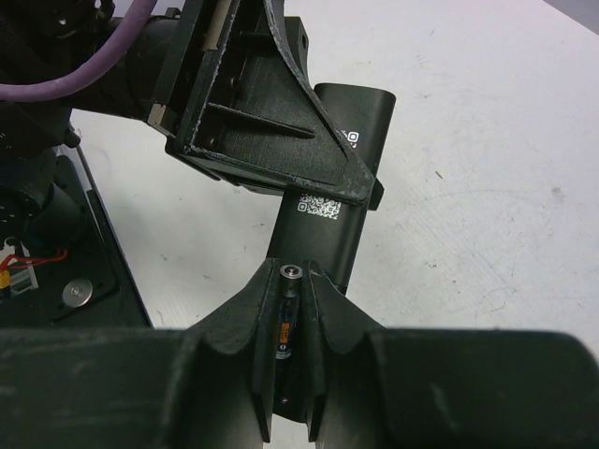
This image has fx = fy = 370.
Which is the more distant of the black remote control at (323, 238) and the point at (79, 422)? -> That's the black remote control at (323, 238).
I need to know which of the point at (483, 79) and the small dark battery at (288, 295) is farther from the camera. -> The point at (483, 79) is the more distant one.
Please report the distance between the lens and the point at (51, 188). Give it in inches. -> Looks like 13.6 inches.
How far away from the viewer does the point at (22, 213) sit? Give it in inches. -> 12.4 inches or so.
Find the depth of the point at (285, 215). Give it in inches. -> It's about 6.5 inches away.
how far away is the point at (109, 120) from the camera in this shot
Give it in inches. -> 19.0 inches or so.
